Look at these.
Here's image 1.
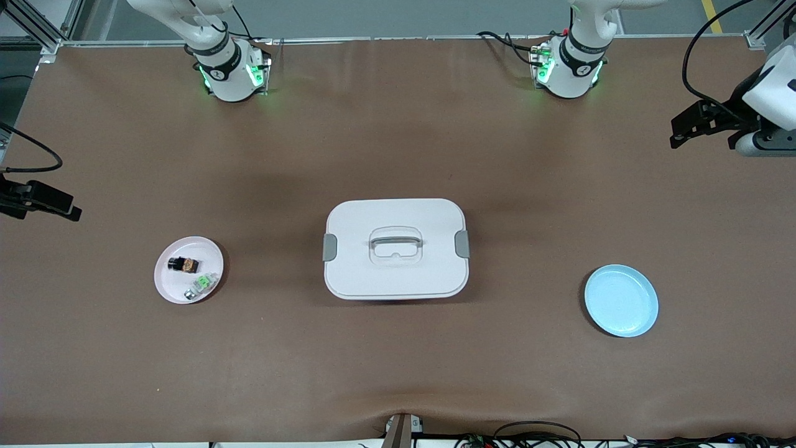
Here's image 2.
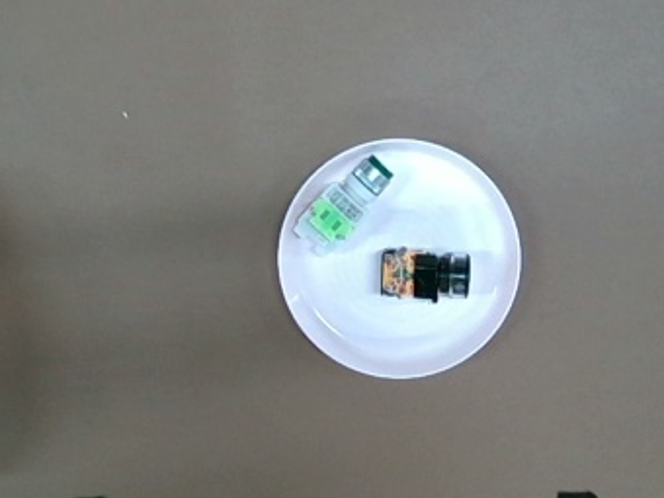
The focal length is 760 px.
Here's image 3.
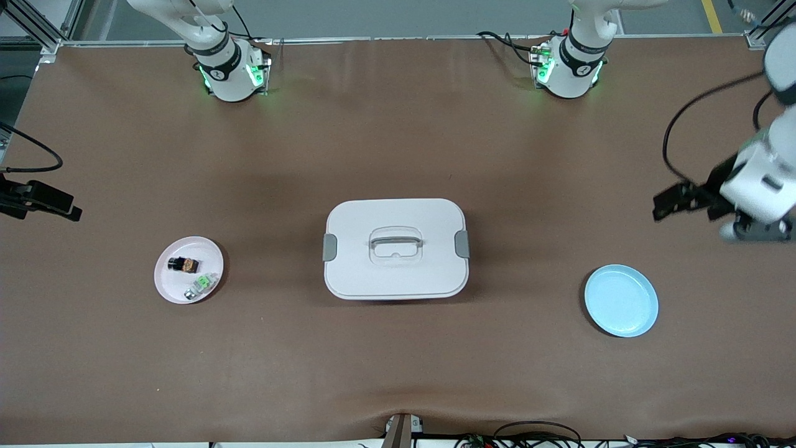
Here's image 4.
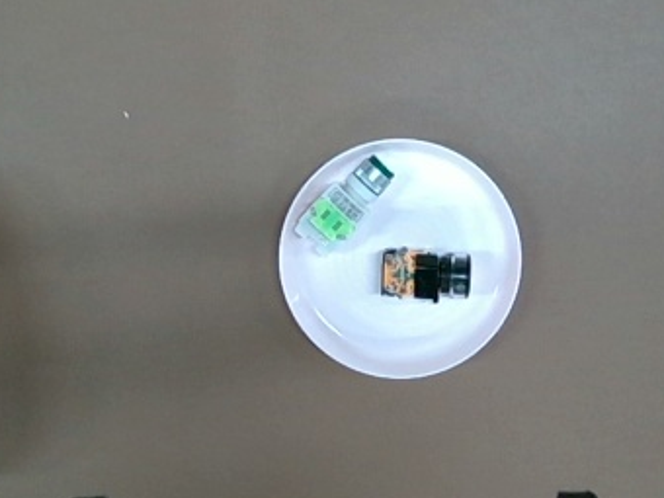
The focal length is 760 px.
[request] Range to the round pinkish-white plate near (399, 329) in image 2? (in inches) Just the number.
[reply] 23.5
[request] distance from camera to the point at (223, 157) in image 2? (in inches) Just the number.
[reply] 23.5
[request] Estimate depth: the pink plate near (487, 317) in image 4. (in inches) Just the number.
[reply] 22.9
